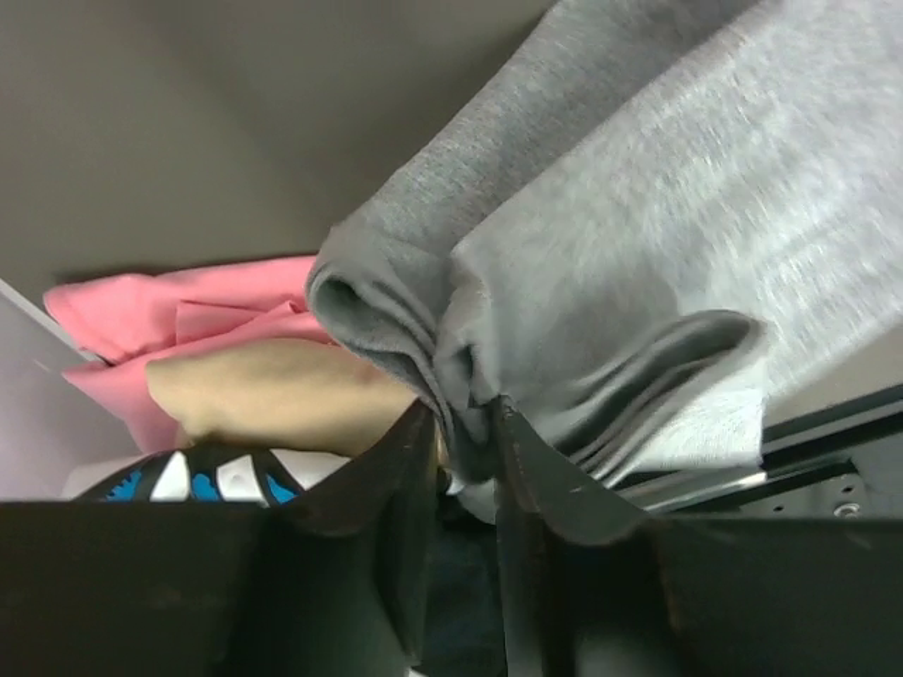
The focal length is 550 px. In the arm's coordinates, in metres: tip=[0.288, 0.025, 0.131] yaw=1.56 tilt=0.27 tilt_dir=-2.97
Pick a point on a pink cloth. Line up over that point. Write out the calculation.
Pink cloth: at (133, 320)
Going straight down, the gripper lands at: (462, 410)
Gap right in the image ≈ -0.166 m
Gap up in the image ≈ -0.040 m (measured in the arm's xy plane; from this camera angle, the point appears above the landing spot)
Image right, in the arm's axes = (cos(yaw), sin(yaw)) = (cos(1.56), sin(1.56)) = (0.011, 1.000)
Image up, in the arm's axes = (-sin(yaw), cos(yaw)) = (-1.000, 0.011)
Move = gap right · image right + gap up · image up = -0.166 · (0.011, 1.000) + (-0.040) · (-1.000, 0.011) = (0.038, -0.166) m
Target = tip + move = (0.288, 0.025) + (0.038, -0.166) = (0.326, -0.141) m
Distance to move = √(0.038² + (-0.166)²) = 0.170 m
Lined up already (within 0.02 m)? 0.170 ≥ 0.02, so no
